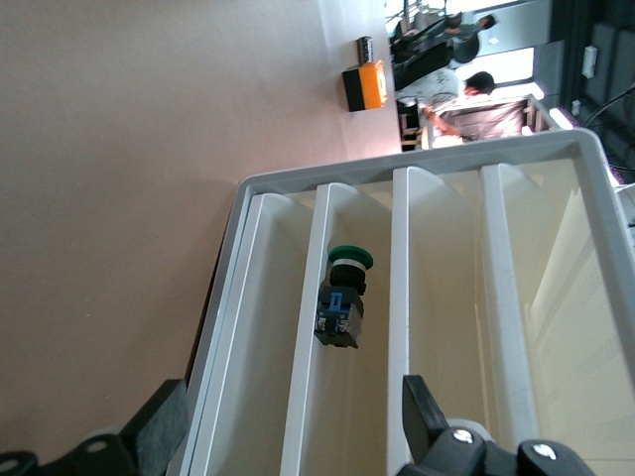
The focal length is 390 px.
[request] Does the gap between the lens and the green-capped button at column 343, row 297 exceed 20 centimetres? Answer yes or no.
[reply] yes
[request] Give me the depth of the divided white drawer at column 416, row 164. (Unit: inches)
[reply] about 12.1 inches
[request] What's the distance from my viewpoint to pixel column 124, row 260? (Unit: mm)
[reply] about 234 millimetres
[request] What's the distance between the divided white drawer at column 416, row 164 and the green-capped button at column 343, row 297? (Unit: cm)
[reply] about 12.1 centimetres
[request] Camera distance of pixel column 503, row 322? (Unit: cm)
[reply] about 23.3 centimetres
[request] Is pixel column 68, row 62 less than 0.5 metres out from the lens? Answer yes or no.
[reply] yes
